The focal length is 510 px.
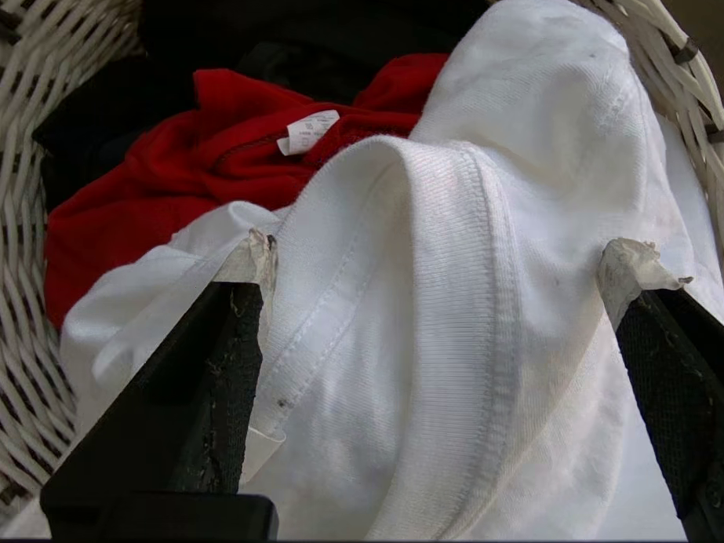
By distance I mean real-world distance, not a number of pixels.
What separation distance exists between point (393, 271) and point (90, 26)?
0.227 meters

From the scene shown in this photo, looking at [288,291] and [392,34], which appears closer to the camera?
[288,291]

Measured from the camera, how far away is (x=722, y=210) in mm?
217

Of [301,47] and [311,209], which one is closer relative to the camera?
[311,209]

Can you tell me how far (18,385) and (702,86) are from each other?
35.0 cm

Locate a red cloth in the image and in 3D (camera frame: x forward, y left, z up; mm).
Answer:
(193, 159), at (225, 72, 48)

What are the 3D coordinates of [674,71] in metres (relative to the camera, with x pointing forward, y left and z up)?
(0.218, -0.140, 0.090)

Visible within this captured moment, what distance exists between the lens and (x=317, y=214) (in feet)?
0.422

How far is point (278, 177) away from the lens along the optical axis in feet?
0.696

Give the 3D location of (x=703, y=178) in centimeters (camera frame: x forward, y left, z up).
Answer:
(22.2, -15.7, 4.3)

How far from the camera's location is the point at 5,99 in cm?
24.8

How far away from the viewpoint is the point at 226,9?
9.45 inches

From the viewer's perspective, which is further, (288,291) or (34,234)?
(34,234)

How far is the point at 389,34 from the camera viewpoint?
9.75 inches

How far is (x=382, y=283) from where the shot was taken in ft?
0.402

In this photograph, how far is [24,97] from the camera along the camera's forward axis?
25.5cm

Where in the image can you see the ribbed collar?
(460, 340)

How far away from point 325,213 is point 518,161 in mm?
52

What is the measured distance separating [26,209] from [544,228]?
0.271 metres
